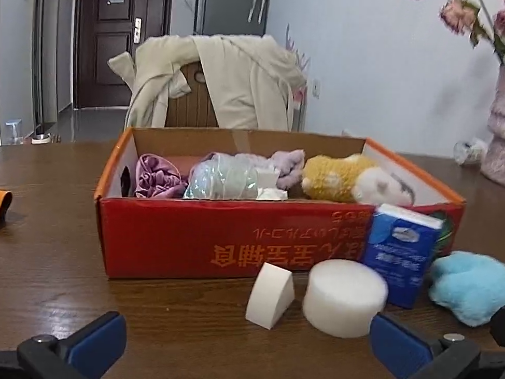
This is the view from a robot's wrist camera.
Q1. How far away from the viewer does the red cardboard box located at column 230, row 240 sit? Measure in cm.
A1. 28.6 cm

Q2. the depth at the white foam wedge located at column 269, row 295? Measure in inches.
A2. 10.0 in

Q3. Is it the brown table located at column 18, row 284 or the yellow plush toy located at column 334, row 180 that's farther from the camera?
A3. the yellow plush toy

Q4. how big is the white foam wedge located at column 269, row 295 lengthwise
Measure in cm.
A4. 4.3 cm

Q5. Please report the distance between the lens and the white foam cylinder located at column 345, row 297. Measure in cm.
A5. 24.7 cm

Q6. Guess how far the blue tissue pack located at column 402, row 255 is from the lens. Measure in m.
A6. 0.274 m

